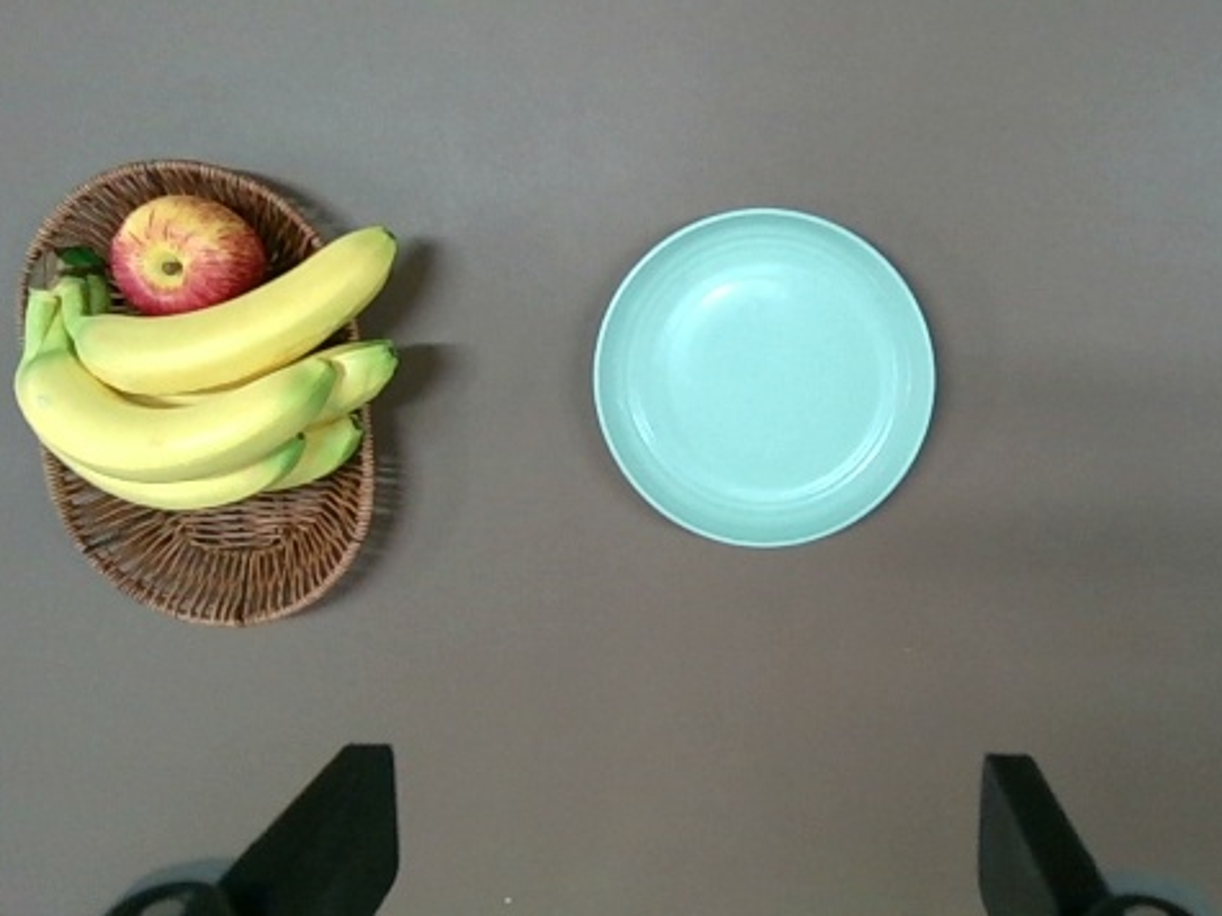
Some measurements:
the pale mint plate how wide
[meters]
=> Somewhere near 0.198 m.
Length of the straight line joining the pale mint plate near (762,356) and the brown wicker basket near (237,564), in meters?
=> They're about 0.359 m apart.
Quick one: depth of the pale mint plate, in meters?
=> It's about 0.602 m away.
